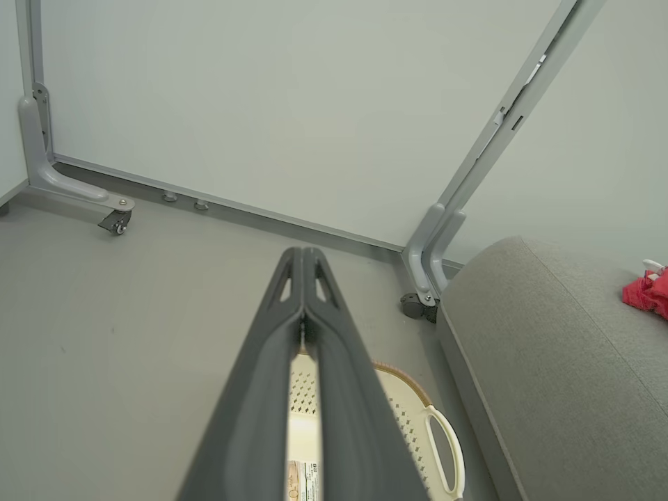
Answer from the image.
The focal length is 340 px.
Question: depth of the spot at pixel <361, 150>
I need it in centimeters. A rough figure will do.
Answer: The spot at pixel <361, 150> sits about 80cm away.

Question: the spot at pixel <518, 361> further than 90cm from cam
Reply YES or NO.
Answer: NO

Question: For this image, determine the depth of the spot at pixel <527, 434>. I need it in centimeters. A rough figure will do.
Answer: It's about 52cm away.

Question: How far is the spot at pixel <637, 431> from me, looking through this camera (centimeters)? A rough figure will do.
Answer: Roughly 42cm from the viewpoint.

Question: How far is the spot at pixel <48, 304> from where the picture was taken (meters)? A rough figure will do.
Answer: The spot at pixel <48, 304> sits about 0.53m away.

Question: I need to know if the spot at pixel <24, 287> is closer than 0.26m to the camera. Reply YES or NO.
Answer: NO

